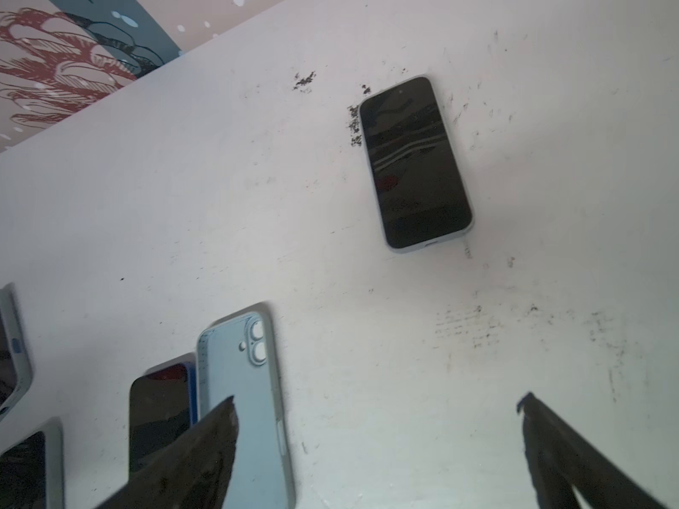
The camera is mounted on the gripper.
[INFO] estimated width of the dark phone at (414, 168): 7.0 centimeters
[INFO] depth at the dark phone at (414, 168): 24.6 centimeters
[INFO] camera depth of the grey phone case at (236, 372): 25.3 centimeters
